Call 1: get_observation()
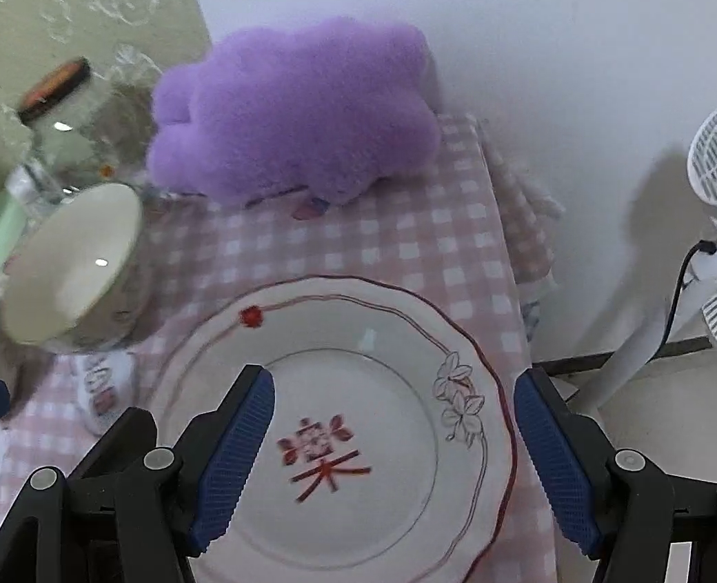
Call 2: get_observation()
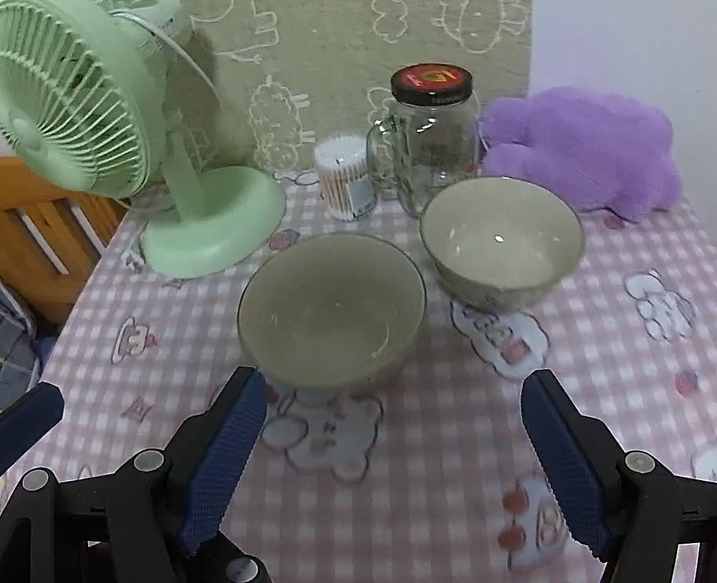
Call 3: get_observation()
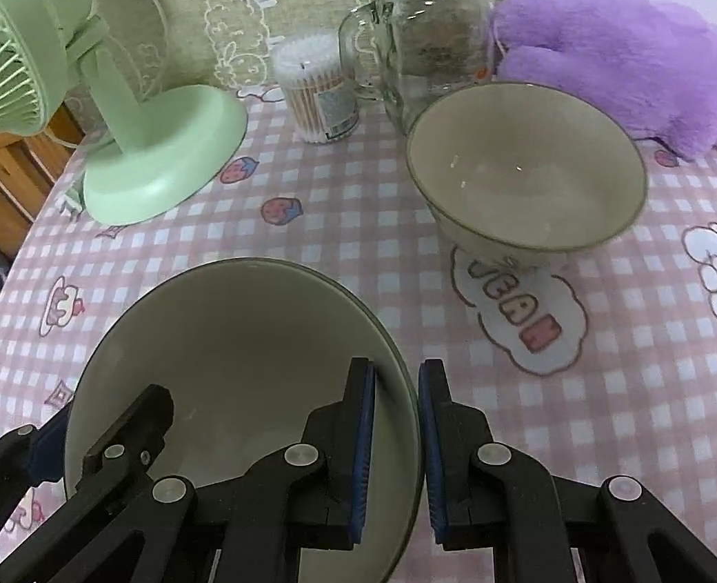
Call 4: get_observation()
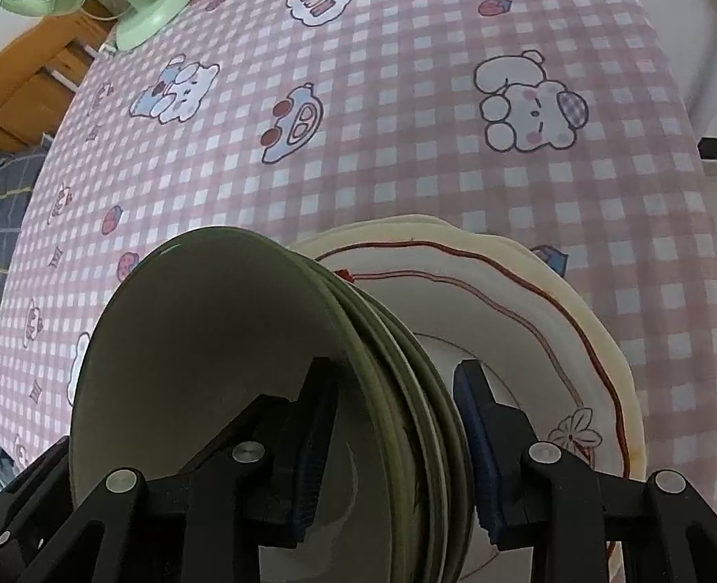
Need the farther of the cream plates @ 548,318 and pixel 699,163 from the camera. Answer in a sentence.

Pixel 699,163 is farther.

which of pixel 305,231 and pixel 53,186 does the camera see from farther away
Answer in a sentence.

Pixel 53,186 is the more distant one.

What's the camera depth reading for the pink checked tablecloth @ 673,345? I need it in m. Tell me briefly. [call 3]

About 0.192 meters from the camera.

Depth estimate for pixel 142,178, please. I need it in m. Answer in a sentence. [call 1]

The camera is 0.317 meters from pixel 142,178.

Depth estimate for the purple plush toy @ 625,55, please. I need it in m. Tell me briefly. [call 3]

Depth: 0.221 meters.

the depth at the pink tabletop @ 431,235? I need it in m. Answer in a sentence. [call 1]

The camera is 0.265 meters from the pink tabletop @ 431,235.

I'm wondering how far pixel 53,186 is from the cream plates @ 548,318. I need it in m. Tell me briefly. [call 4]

~0.558 meters

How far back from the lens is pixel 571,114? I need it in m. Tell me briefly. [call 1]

Somewhere near 0.335 meters.

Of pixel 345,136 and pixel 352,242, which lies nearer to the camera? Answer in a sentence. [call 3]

That's pixel 352,242.

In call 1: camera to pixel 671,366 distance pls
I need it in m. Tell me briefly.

Depth: 0.839 meters.

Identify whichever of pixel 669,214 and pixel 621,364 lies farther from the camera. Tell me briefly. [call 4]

Pixel 669,214, by depth.

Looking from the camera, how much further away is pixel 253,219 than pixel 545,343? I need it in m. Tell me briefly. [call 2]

Something like 0.117 meters.

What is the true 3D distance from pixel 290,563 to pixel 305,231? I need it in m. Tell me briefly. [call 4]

About 0.178 meters apart.

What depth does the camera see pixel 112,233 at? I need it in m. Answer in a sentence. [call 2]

That's 0.569 meters.

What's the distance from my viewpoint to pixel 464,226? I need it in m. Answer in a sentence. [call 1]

Pixel 464,226 sits about 0.265 meters away.

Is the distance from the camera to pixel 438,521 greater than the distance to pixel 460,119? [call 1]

No

